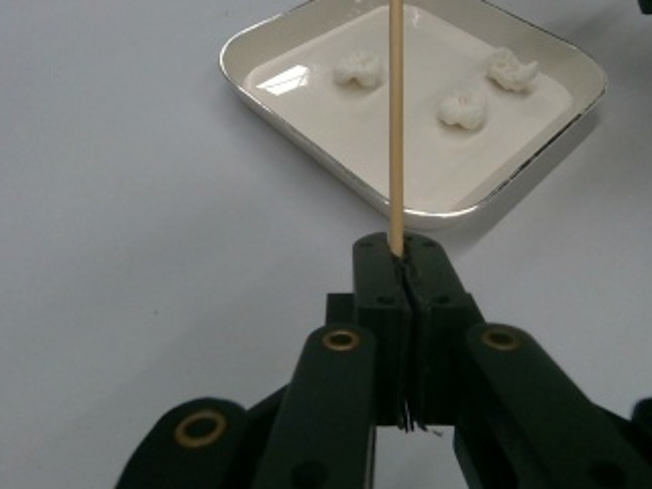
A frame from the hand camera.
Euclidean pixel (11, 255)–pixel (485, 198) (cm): 18.1
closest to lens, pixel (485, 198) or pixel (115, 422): pixel (115, 422)
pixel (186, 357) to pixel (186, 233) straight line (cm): 5.2
